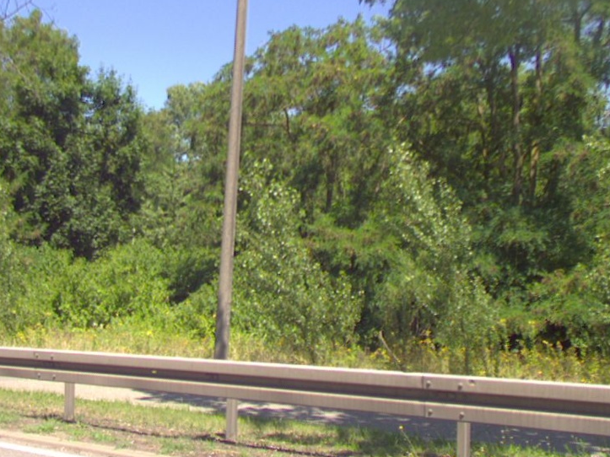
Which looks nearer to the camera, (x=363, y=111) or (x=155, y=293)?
(x=363, y=111)

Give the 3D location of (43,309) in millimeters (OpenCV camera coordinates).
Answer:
(-7232, 2174, 22492)

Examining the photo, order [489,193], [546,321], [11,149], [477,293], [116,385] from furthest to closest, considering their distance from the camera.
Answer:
1. [11,149]
2. [489,193]
3. [546,321]
4. [477,293]
5. [116,385]

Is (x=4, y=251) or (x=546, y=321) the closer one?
(x=546, y=321)

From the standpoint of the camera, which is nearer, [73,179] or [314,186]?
[314,186]

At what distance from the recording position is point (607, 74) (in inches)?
725

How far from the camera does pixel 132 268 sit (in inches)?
1011

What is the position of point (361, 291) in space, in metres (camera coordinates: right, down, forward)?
(1.17, 1.35, 18.96)

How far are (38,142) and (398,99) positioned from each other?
1386 centimetres

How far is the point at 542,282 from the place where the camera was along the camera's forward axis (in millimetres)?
20752

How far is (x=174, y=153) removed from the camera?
48218mm

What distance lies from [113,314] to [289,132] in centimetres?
744

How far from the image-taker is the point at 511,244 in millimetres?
18832

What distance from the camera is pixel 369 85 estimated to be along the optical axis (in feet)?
70.8

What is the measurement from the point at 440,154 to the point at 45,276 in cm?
1189

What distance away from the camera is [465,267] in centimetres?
1377

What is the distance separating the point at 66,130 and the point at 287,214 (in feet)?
67.3

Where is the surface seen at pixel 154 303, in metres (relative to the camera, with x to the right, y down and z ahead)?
(-4.12, 1.99, 22.68)

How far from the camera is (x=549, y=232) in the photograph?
61.9ft

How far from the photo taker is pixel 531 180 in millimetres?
22844

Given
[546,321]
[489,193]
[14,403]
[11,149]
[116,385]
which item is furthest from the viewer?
[11,149]

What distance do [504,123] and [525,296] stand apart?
4.96 m

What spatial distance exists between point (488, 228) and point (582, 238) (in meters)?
1.82
